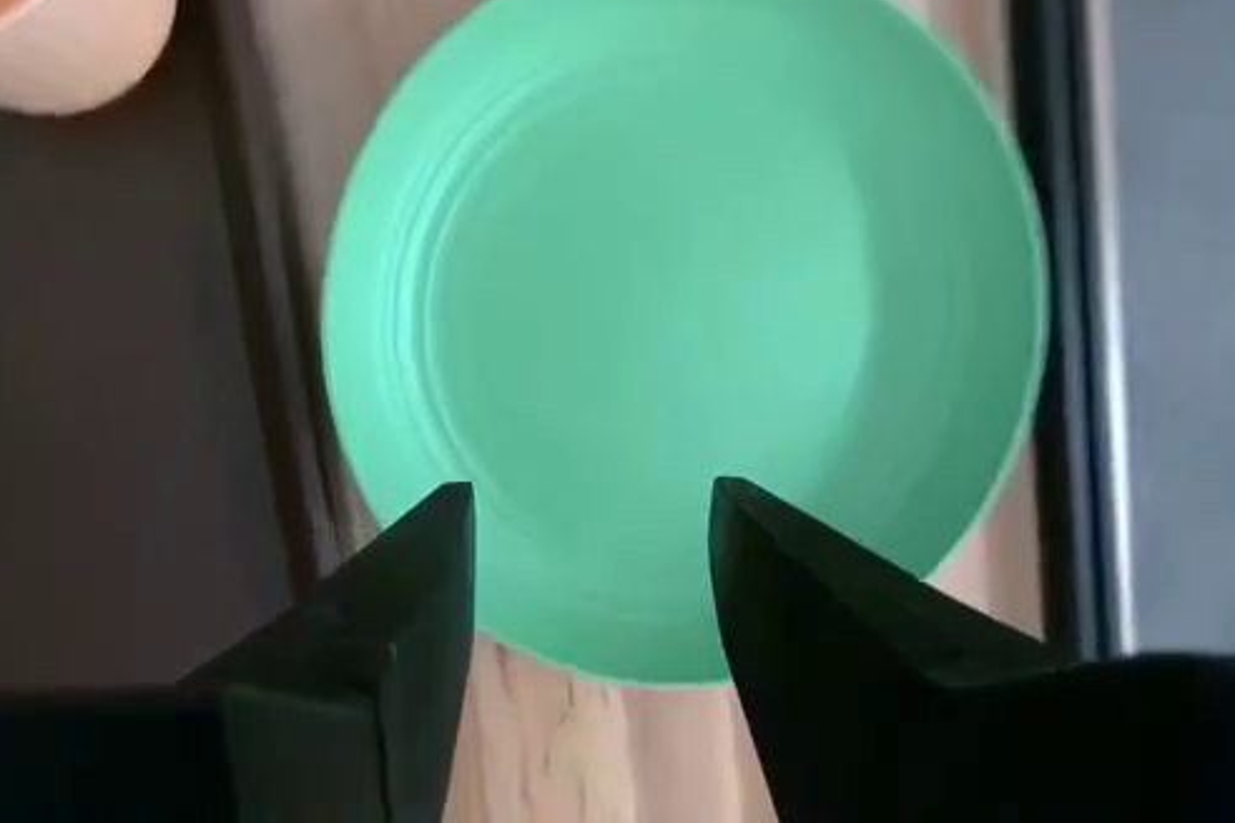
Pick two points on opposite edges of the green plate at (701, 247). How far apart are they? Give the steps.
Real span ~ 25.0 cm
Edges: (356, 477), (1005, 125)
Span in the image = sqrt((1005 - 356)**2 + (477 - 125)**2) = 738 px
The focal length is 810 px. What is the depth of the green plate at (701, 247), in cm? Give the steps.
Distance = focal length * real span / span in the image = 810 * 25.0 / 738 = 27.4 cm
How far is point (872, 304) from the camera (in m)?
0.308
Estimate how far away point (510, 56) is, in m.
0.264
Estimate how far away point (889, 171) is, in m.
0.299
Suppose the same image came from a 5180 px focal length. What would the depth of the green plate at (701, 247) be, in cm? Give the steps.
Distance = focal length * real span / span in the image = 5180 * 25.0 / 738 = 175.5 cm
